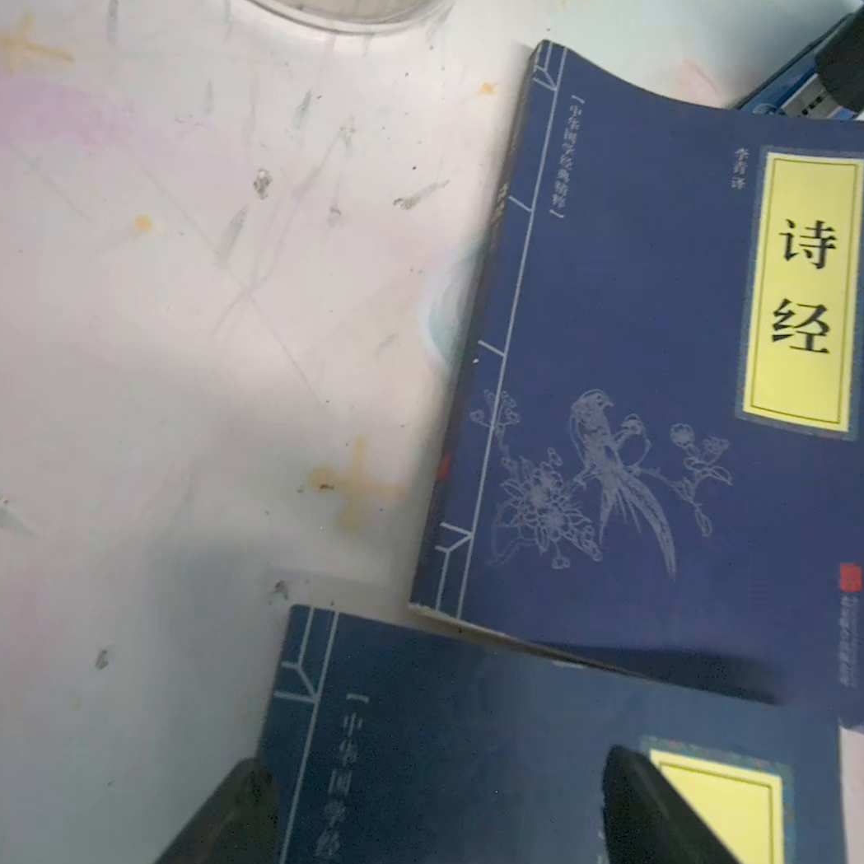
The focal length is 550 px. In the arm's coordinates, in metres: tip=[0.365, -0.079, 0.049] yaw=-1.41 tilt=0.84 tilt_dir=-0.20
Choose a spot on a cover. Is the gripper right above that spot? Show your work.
Cover: pixel (664, 505)
Going straight down, the gripper lands at: (395, 736)
Offset right in the image ≈ 0.075 m
Offset up in the image ≈ 0.051 m
Image right, in the arm's axes = (cos(yaw), sin(yaw)) = (cos(-1.41), sin(-1.41)) = (0.160, -0.987)
Image up, in the arm's axes = (-sin(yaw), cos(yaw)) = (0.987, 0.160)
Move = offset right × image right + offset up × image up = 0.075 × (0.160, -0.987) + 0.051 × (0.987, 0.160) = (0.062, -0.066) m
Goal = tip + move = (0.365, -0.079) + (0.062, -0.066) = (0.427, -0.145) m
Distance to move = √(0.062² + (-0.066)²) = 0.091 m
Lined up (within 0.02 m)? 0.091 ≥ 0.02, so no
